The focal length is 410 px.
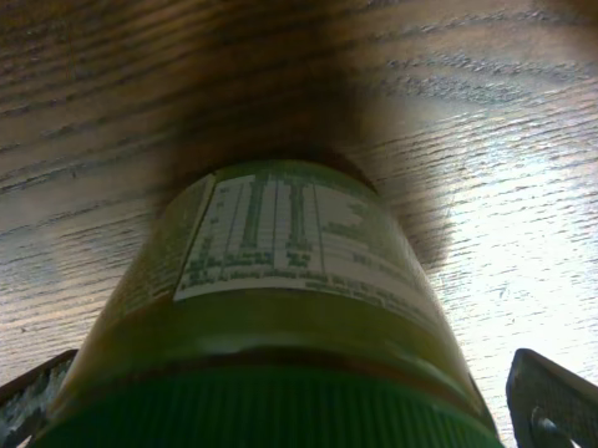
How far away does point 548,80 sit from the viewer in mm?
87

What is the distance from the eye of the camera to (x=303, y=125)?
0.092 m

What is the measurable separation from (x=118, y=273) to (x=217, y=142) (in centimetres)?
4.8

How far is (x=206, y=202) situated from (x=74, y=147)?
3.9cm

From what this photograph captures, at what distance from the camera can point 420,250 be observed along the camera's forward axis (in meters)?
0.108

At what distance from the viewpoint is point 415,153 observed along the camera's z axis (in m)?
0.095

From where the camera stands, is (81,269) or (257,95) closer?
(257,95)

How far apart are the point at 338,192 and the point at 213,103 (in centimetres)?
3.4

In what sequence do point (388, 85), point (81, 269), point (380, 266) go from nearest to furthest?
1. point (380, 266)
2. point (388, 85)
3. point (81, 269)

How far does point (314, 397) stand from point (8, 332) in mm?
118

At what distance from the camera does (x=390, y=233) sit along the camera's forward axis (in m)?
0.083

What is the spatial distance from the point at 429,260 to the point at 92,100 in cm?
9.2

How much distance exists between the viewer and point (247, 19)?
81mm

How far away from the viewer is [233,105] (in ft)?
0.293

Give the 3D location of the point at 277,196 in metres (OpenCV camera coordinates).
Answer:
(-0.004, -0.005, 0.076)

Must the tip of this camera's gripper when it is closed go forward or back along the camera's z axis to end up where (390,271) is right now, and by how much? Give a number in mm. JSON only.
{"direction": "back", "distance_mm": 27}

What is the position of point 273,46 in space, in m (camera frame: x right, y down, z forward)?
(-0.005, -0.037, 0.083)

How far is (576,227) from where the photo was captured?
0.105m

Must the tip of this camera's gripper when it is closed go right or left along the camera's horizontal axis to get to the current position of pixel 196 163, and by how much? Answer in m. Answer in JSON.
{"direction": "left", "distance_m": 0.025}

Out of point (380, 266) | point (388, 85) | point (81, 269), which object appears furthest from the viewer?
point (81, 269)

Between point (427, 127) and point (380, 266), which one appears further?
point (427, 127)

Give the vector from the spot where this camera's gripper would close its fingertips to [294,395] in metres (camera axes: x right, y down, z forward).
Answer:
(-0.001, -0.015, -0.050)

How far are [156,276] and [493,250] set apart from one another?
8.7 cm

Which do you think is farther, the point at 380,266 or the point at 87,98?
the point at 87,98

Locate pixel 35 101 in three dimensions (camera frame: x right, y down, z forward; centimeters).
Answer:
(-5.8, -2.7, 8.9)

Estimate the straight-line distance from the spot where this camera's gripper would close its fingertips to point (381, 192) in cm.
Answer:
4.7

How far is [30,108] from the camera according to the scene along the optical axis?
0.089m
